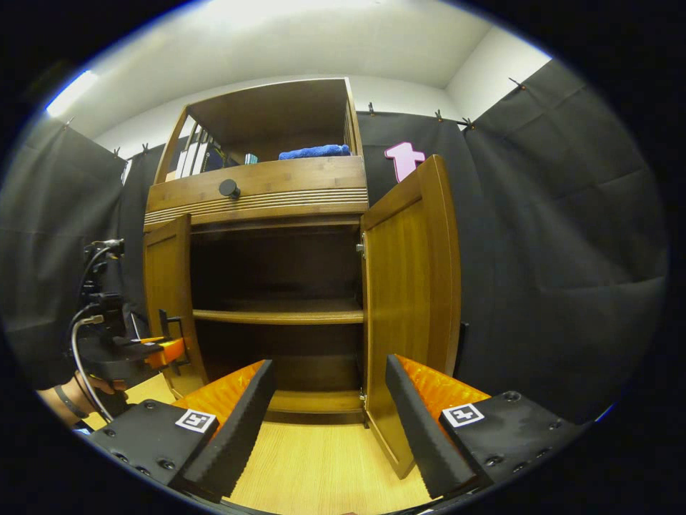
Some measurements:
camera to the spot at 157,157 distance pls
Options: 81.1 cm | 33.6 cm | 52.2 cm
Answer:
81.1 cm
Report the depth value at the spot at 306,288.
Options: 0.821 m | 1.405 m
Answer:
0.821 m
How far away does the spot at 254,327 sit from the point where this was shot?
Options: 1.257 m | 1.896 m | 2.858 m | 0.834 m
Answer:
0.834 m
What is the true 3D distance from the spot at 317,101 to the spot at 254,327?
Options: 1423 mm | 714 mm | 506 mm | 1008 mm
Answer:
1008 mm
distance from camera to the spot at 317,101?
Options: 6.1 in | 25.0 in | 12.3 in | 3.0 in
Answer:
25.0 in
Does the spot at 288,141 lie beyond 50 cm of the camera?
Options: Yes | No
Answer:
Yes
